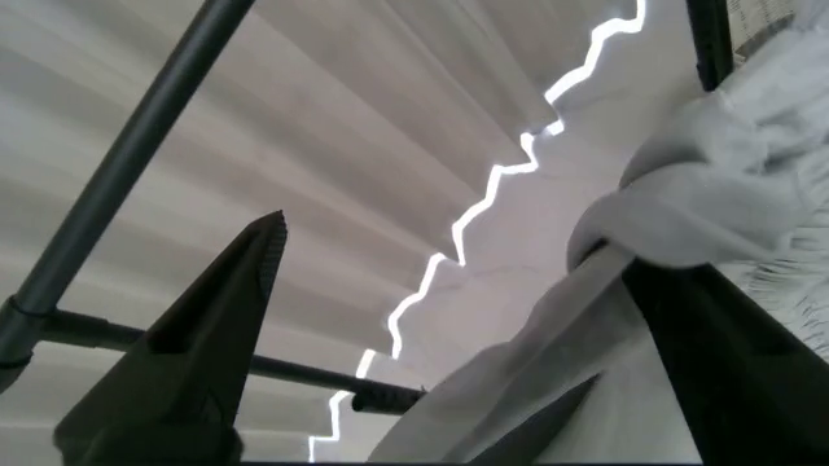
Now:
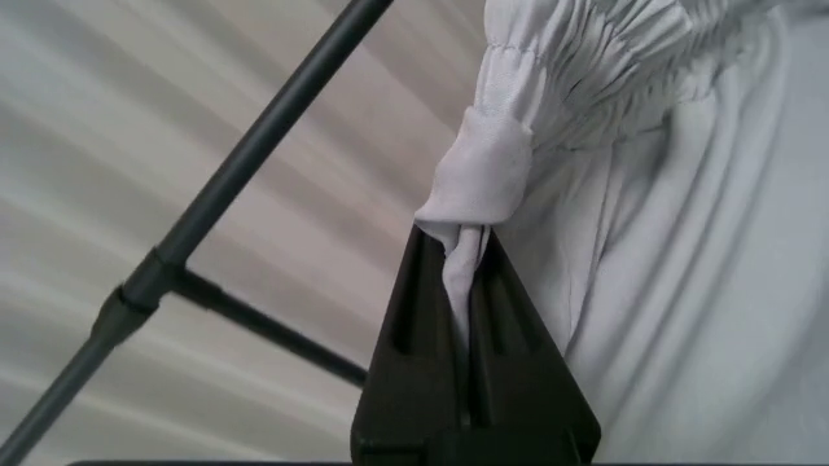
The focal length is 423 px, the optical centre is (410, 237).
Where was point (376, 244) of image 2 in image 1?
[269, 200]
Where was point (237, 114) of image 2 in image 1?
[75, 71]
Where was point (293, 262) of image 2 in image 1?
[179, 230]
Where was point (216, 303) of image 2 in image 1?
[103, 338]
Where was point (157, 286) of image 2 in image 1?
[20, 341]
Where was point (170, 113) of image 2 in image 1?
out of view
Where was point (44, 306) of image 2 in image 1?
out of view
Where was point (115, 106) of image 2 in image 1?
out of view
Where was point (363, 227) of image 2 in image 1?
[252, 184]
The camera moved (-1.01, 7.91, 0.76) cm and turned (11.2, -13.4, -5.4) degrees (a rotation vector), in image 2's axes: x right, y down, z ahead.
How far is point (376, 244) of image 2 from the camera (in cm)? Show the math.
In image 1: (269, 200)
Lens distortion: small
With the camera's turn undone = (269, 200) rotated by (-11.2, 13.4, 5.4) degrees = (373, 275)
Parallax in y = 275 − 244 = 31 px
Pixels from centre = 275 − 237 = 38 px
Depth = (focal length × move down − pixels from centre × move ahead) / parallax = (423 × 7.91 − 38 × 0.76) / 31 = (3345.93 − 28.88) / 31 = 3317.05 / 31 = 107.0 cm
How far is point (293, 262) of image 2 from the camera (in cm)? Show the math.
In image 1: (179, 230)
Lens distortion: small
With the camera's turn undone = (179, 230) rotated by (-11.2, 13.4, 5.4) degrees = (291, 295)
Parallax in y = 295 − 262 = 33 px
Pixels from centre = 295 − 237 = 58 px
Depth = (focal length × move down − pixels from centre × move ahead) / parallax = (423 × 7.91 − 58 × 0.76) / 33 = (3345.93 − 44.08) / 33 = 3301.85 / 33 = 100.1 cm
